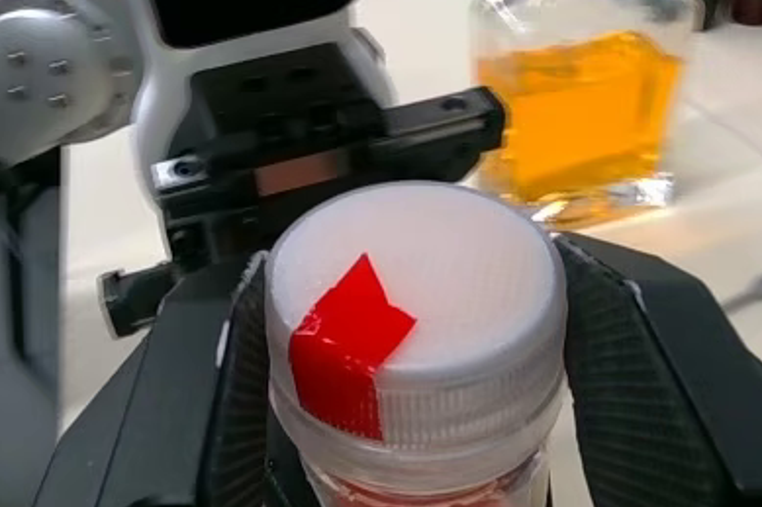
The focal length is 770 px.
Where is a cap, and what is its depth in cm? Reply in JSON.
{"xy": [418, 304], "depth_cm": 8.5}
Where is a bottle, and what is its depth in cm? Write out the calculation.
Position in the image: (578, 49)
Opposite edges: (477, 64), (672, 96)
Size in pixels = √((672 - 477)² + (96 - 64)²) = 198 px
Actual size ≈ 9.3 cm
Depth = focal length × actual size / size in pixels = 770 × 9.3 / 198 = 36.2 cm
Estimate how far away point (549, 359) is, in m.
0.09
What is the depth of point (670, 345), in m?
0.07
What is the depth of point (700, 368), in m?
0.07
